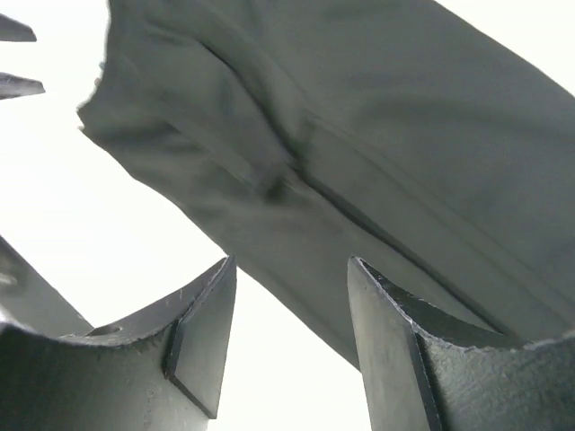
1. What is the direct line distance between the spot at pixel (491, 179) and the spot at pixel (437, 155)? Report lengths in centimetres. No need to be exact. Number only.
3
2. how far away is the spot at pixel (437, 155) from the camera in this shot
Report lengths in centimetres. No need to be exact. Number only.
22
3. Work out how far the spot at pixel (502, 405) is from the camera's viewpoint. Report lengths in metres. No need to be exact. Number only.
0.05
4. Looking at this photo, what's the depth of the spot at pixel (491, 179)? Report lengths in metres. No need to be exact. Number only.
0.21
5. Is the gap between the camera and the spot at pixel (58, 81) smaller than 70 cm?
Yep.
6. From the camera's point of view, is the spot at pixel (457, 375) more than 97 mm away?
Nope.
